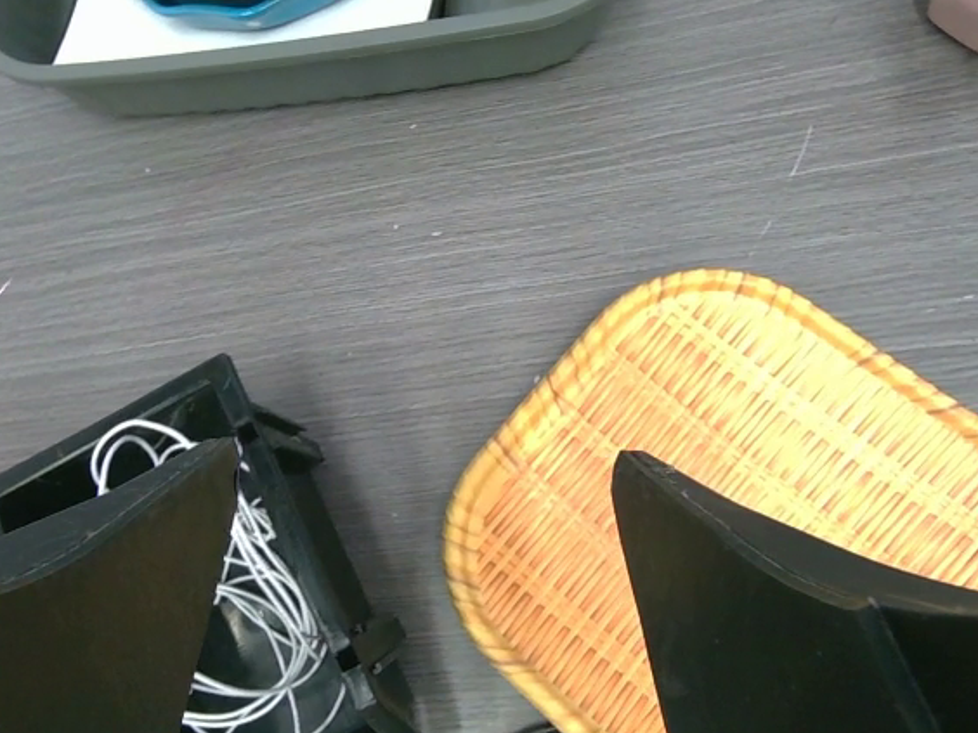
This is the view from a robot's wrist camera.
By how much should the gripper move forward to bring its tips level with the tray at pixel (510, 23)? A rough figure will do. 9 in
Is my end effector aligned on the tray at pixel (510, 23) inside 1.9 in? Yes
